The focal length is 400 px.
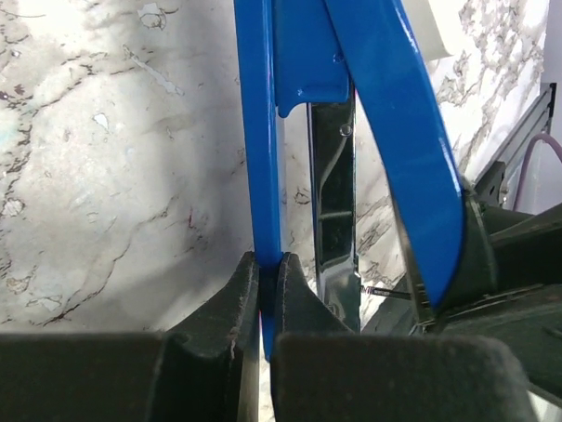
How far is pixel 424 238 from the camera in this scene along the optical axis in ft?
0.42

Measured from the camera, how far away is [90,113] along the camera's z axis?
11.4cm

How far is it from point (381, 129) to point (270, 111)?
32mm

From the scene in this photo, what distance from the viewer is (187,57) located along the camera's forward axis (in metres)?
0.13

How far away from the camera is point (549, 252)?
0.506 feet

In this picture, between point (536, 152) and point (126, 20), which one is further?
point (536, 152)

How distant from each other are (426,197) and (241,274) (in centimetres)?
6.0

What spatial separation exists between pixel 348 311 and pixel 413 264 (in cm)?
3.3

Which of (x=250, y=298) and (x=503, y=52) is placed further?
(x=503, y=52)

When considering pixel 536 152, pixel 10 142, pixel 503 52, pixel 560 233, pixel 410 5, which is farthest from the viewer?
pixel 536 152

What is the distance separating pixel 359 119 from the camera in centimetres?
21.6

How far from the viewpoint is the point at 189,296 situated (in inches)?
6.09

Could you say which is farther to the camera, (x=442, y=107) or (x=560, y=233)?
(x=442, y=107)

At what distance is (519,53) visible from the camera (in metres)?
0.42

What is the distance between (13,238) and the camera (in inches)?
4.19

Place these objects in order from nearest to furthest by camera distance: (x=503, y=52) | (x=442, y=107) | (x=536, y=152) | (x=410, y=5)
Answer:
(x=410, y=5), (x=442, y=107), (x=503, y=52), (x=536, y=152)

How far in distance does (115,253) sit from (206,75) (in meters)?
0.07

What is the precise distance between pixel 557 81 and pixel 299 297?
605mm

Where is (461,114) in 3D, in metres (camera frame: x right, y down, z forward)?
(0.150, -0.080, 0.329)

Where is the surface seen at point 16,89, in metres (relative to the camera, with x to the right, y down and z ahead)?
(-0.065, -0.030, 0.100)

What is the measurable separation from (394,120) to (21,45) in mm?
97

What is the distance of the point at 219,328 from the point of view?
80 mm

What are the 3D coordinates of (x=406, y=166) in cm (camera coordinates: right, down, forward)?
(3.7, -1.3, 11.8)
